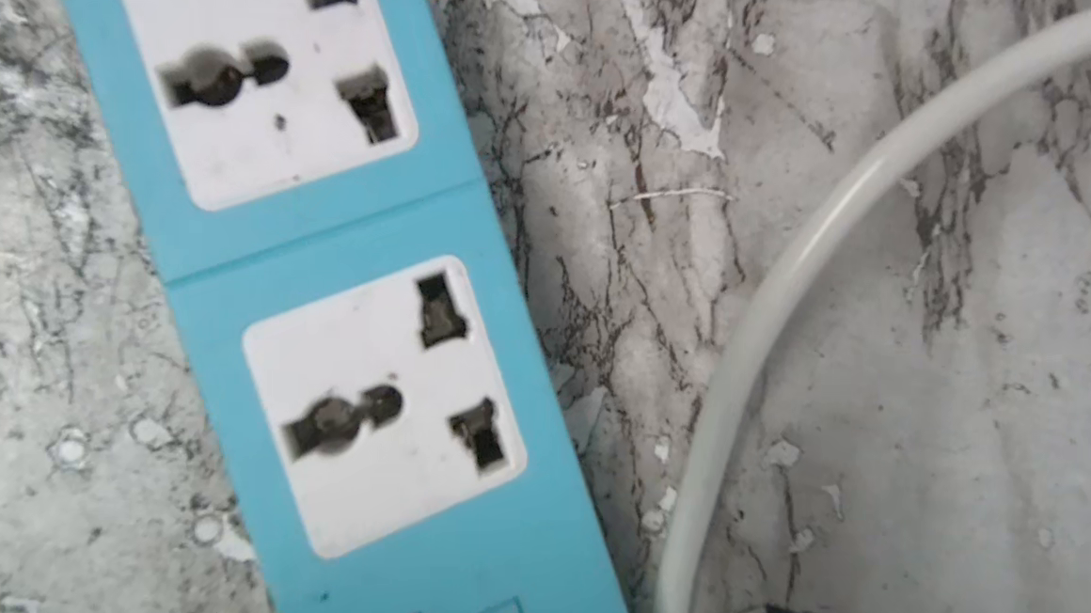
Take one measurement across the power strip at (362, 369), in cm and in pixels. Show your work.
Actual size ≈ 4.6 cm
Edges: (212, 421), (528, 313)
Apparent size = sqrt((528 - 212)^2 + (421 - 313)^2) = 334 px
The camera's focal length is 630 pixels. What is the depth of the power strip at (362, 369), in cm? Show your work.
Distance = focal length * actual size / apparent size = 630 * 4.6 / 334 = 8.7 cm
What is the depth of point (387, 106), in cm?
9.3
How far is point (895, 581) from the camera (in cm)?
14.9
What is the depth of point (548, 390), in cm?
9.6
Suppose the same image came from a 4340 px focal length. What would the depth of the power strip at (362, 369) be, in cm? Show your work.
Distance = focal length * actual size / apparent size = 4340 * 4.6 / 334 = 59.8 cm
